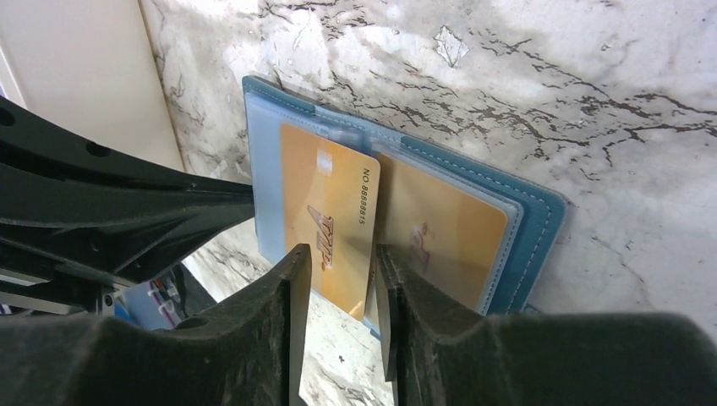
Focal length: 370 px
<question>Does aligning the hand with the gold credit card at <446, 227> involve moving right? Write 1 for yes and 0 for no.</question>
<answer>1</answer>
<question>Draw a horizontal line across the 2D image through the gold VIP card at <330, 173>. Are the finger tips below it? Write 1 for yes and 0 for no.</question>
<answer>1</answer>
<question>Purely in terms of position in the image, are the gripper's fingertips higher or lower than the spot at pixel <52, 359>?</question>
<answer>higher</answer>
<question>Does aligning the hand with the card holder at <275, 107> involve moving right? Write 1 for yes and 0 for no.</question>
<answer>0</answer>
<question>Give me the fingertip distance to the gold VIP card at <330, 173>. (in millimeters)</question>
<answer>32 mm</answer>
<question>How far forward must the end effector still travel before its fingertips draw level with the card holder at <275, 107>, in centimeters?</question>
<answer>5.5 cm</answer>
